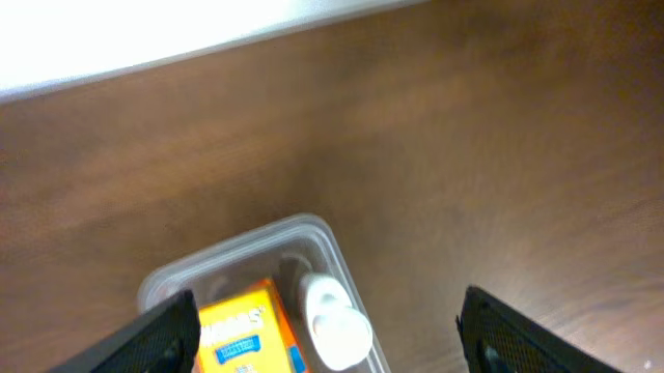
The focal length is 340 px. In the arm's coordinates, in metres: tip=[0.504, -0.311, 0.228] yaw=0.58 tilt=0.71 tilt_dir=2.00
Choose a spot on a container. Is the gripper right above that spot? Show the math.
Container: pixel (284, 255)
Going straight down, the gripper lands at: (301, 280)
Offset right in the picture ≈ -0.017 m
Offset up in the picture ≈ 0.024 m
Picture right, in the arm's axes = (cos(yaw), sin(yaw)) = (cos(0.58), sin(0.58)) = (0.836, 0.548)
Picture up, in the arm's axes = (-sin(yaw), cos(yaw)) = (-0.548, 0.836)
Move = offset right · picture right + offset up · picture up = -0.017 · (0.836, 0.548) + 0.024 · (-0.548, 0.836) = (-0.027, 0.011) m
New position = tip + move = (0.504, -0.311) + (-0.027, 0.011) = (0.477, -0.300) m
Length of the move = √((-0.027)² + 0.011²) = 0.029 m
Lined up (within 0.02 m)? 0.029 ≥ 0.02, so no
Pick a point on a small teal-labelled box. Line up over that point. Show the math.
Small teal-labelled box: pixel (245, 346)
Going straight down, the gripper lands at: (301, 280)
Offset right in the picture ≈ -0.039 m
Offset up in the picture ≈ -0.041 m
Picture right, in the arm's axes = (cos(yaw), sin(yaw)) = (cos(0.58), sin(0.58)) = (0.836, 0.548)
Picture up, in the arm's axes = (-sin(yaw), cos(yaw)) = (-0.548, 0.836)
Move = offset right · picture right + offset up · picture up = -0.039 · (0.836, 0.548) + (-0.041) · (-0.548, 0.836) = (-0.010, -0.056) m
New position = tip + move = (0.504, -0.311) + (-0.010, -0.056) = (0.494, -0.367) m
Length of the move = √((-0.010)² + (-0.056)²) = 0.057 m
Lined up already (within 0.02 m)? 0.057 ≥ 0.02, so no
